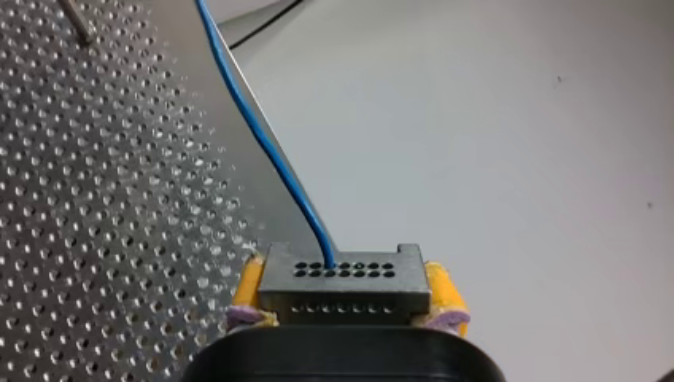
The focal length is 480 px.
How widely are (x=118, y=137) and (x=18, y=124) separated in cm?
8.7

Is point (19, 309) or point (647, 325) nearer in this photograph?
point (19, 309)

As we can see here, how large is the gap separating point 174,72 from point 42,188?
0.15 meters

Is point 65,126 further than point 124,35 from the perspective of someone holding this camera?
No

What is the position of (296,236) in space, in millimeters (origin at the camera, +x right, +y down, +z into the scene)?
(-37, 28, 417)

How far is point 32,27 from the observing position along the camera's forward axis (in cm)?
45.1

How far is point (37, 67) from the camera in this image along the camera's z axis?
0.44 m

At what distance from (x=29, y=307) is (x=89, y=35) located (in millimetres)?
249

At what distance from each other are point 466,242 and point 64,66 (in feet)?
1.33

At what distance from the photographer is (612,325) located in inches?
17.40

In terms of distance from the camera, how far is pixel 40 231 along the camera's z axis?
0.40m

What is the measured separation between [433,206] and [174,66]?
279 mm

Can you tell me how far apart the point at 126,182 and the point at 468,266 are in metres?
0.31

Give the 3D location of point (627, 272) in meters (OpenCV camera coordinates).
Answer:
(0.276, 0.065, 0.460)

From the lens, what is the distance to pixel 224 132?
439mm

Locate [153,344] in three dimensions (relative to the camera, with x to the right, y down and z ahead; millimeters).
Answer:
(-146, 110, 379)

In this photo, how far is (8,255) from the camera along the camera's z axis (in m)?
0.39

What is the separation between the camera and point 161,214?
41.1cm

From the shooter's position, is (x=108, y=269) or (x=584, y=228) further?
(x=584, y=228)

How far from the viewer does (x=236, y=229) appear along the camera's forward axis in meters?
0.41

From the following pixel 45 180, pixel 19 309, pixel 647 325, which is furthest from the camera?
pixel 647 325

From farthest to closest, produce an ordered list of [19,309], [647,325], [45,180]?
[647,325] > [45,180] > [19,309]

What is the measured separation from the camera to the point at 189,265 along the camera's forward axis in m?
0.40
